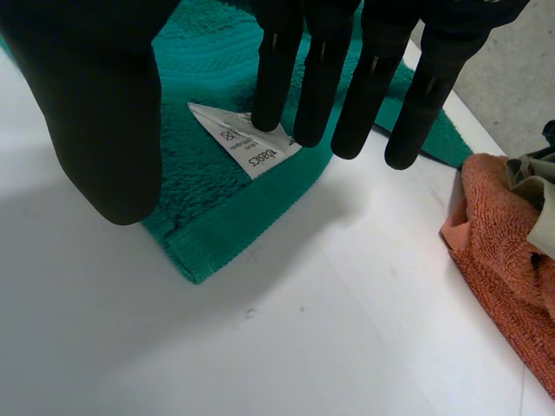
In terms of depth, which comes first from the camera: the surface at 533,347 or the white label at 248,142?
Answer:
The white label at 248,142.
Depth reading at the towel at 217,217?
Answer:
Around 13.3 centimeters.
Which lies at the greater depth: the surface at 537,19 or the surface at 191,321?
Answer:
The surface at 537,19.
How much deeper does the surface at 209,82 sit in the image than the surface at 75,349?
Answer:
Around 8.2 centimeters.
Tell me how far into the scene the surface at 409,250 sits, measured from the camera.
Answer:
Around 20.7 centimeters.
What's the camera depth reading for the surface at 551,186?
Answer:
Around 18.4 centimeters.
